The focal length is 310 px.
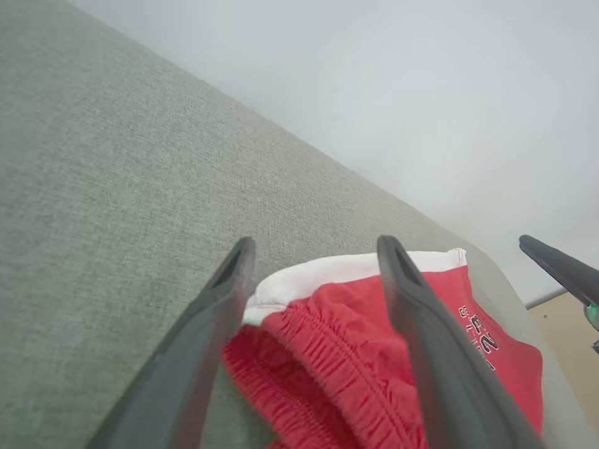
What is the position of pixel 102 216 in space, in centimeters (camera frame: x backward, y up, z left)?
(-13.4, 0.3, 8.7)

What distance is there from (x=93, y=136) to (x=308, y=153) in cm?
21.3

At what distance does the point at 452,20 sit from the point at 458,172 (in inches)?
11.71

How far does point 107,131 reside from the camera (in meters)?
0.166

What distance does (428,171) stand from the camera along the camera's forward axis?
2.014 feet

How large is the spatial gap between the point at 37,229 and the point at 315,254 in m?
0.149

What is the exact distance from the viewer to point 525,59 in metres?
0.473

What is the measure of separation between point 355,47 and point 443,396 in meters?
0.479

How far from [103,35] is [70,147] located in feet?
0.457

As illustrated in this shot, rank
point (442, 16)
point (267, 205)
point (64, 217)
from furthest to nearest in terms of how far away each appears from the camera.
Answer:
point (442, 16) → point (267, 205) → point (64, 217)

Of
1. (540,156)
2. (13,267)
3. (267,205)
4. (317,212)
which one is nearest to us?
(13,267)

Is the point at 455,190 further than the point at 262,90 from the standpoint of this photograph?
Yes

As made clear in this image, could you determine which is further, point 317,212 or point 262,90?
point 262,90

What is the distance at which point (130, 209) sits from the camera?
14.5 cm

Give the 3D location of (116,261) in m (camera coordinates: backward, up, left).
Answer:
(-0.126, -0.016, 0.077)

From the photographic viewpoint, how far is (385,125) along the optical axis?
20.78 inches

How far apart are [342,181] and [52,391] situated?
29.9 centimetres

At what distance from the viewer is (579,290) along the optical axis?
27.3cm

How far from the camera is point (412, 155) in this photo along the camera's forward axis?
580 mm

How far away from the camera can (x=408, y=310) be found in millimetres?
78

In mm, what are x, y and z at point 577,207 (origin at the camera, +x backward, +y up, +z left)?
(-757, 46, -754)

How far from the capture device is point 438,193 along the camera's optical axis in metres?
0.660

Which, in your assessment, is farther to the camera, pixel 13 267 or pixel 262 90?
pixel 262 90
